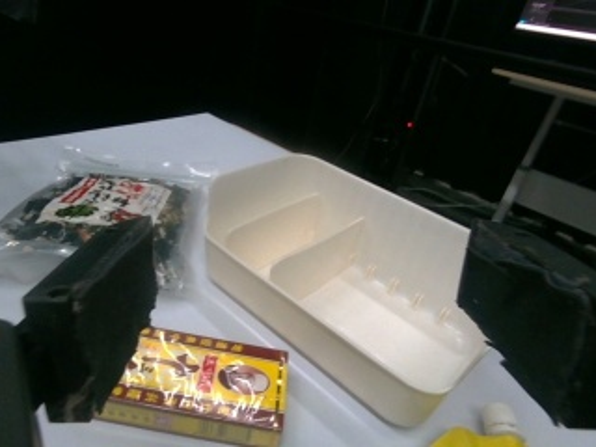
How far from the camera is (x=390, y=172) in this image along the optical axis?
1932mm

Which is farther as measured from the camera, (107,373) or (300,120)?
(300,120)

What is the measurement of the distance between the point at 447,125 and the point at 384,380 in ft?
7.06

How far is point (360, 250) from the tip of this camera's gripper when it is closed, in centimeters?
29.1

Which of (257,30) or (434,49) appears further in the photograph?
(257,30)

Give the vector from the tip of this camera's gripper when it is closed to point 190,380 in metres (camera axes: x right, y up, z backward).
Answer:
(-0.066, -0.091, -0.132)

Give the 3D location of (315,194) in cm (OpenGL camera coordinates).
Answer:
(1.7, 2.9, -40.5)

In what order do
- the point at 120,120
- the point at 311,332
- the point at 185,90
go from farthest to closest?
the point at 185,90, the point at 120,120, the point at 311,332

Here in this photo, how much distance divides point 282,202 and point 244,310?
0.414 feet

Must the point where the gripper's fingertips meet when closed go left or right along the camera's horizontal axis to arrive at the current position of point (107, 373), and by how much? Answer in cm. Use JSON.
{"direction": "left", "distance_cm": 3.5}

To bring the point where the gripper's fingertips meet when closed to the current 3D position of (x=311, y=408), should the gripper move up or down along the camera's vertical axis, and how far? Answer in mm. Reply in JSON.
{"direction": "down", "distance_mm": 118}

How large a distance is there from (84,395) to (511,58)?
1184mm

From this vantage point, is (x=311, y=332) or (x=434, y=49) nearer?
(x=311, y=332)

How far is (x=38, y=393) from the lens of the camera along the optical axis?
62mm

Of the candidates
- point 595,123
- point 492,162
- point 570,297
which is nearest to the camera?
point 570,297

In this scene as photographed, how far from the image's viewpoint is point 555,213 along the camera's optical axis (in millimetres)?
1627

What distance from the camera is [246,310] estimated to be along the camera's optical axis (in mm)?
338

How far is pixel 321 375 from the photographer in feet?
0.97

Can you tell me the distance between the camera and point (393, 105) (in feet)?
6.48

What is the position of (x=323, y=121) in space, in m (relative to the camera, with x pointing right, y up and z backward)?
(0.100, 0.418, -1.679)

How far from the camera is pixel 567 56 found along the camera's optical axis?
1683 mm

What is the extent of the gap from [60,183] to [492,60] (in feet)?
3.40

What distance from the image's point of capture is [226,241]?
32.8 centimetres

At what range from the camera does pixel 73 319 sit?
6.0 cm

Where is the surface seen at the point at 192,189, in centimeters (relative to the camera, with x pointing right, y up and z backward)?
(-12.9, 4.2, -48.7)

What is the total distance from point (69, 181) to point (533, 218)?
2.12 metres

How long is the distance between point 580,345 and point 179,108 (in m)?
1.57
